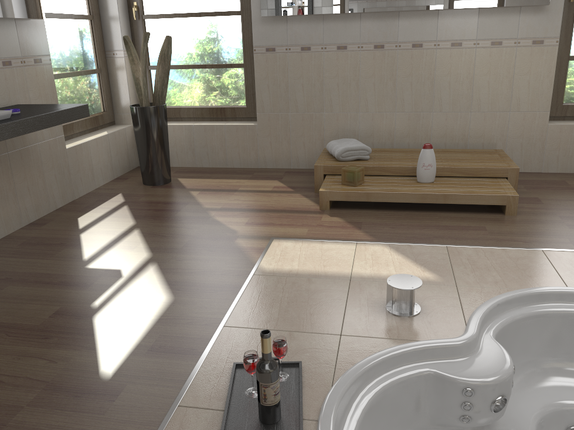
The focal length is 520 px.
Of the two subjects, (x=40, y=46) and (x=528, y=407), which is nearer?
(x=528, y=407)

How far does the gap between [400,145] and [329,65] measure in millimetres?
908

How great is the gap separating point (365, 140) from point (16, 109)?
2.71 meters

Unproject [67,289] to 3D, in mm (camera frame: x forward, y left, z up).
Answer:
(2560, 1081, -364)

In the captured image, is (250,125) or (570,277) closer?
(570,277)

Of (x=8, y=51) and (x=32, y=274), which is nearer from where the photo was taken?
(x=32, y=274)

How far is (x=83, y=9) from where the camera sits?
14.3 feet

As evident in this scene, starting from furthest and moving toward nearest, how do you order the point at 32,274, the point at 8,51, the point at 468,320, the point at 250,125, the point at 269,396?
the point at 250,125 > the point at 8,51 > the point at 32,274 > the point at 468,320 > the point at 269,396

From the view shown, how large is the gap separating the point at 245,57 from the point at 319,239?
7.46 feet

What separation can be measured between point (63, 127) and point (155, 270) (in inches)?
78.5

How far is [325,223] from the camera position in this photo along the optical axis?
3.33 m

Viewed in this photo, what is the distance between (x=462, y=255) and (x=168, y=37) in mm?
2798

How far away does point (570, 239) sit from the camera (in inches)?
116

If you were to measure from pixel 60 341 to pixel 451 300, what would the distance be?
168cm

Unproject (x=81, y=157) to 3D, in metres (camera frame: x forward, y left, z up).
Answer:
(4.07, 1.61, 0.45)

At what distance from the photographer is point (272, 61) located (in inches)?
175

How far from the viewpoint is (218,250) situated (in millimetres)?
2962

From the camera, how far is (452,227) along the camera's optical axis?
126 inches

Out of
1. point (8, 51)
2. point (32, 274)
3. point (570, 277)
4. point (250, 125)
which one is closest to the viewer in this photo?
point (570, 277)

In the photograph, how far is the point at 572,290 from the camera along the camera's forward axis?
2339 millimetres

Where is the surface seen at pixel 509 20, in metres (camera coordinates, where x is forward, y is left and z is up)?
(4.00, -1.71, 1.50)

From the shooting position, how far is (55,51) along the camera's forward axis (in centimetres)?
401

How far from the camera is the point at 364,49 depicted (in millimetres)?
4266
